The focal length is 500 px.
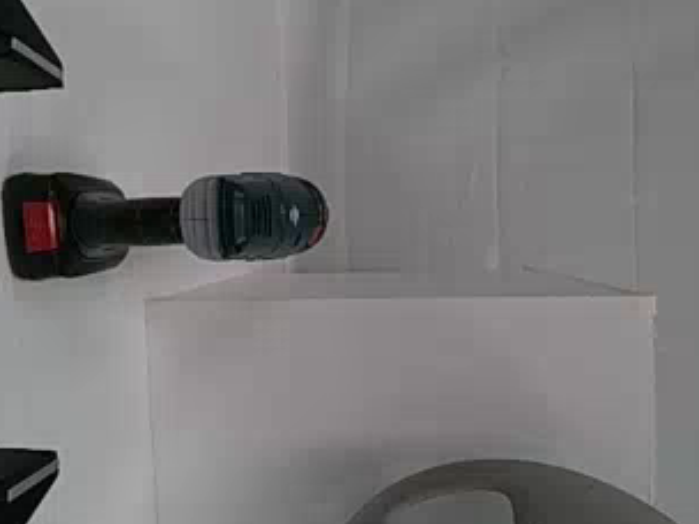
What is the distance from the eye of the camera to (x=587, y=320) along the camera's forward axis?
15.15 inches

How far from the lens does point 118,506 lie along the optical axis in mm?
371

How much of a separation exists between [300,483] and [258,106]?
0.60 m

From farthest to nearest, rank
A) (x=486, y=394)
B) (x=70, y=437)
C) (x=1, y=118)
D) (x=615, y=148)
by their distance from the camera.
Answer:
1. (x=615, y=148)
2. (x=486, y=394)
3. (x=70, y=437)
4. (x=1, y=118)

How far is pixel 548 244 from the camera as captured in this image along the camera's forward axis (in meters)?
0.94

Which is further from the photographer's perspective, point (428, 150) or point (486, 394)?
point (428, 150)

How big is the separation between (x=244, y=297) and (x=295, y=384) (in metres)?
0.09

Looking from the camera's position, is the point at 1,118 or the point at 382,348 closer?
the point at 1,118

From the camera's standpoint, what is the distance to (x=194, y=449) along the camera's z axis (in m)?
0.42

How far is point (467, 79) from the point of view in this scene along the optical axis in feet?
3.10

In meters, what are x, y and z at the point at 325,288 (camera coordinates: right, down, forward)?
(-0.025, 0.026, 0.493)

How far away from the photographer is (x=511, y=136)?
94.0 cm

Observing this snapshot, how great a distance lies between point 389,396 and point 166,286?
0.23 metres

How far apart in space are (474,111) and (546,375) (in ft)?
2.19

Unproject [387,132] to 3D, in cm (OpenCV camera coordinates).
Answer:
(7.0, -24.7, 96.0)

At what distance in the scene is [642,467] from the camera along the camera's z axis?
385mm

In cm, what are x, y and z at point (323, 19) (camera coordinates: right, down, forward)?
(-5.3, -46.9, 96.0)

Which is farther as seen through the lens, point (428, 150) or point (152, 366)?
point (428, 150)

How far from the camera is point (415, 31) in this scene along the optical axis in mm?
949

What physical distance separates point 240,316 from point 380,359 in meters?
0.12

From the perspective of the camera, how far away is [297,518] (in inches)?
16.29

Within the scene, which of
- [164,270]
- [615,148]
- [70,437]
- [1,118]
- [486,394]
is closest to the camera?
[1,118]

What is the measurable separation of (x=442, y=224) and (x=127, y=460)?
711 millimetres
